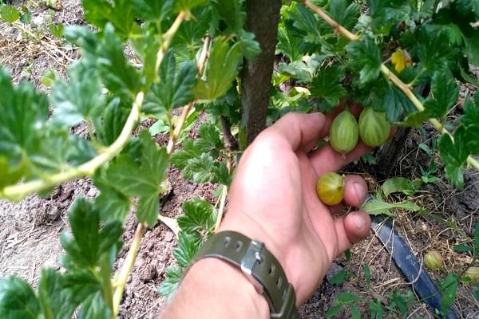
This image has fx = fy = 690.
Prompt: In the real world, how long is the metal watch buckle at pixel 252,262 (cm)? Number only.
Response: 2.8

